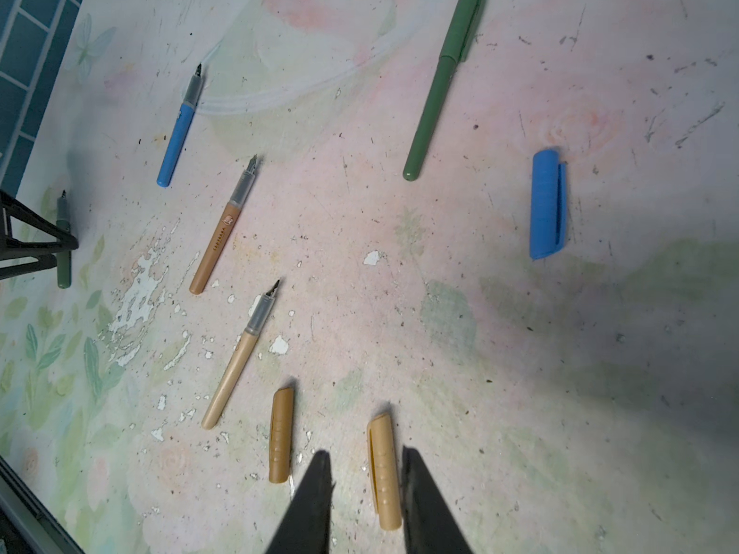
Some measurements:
How far are you from the slim blue pen located at (177, 134)? Measure from the fingertips.
Around 35.0 centimeters
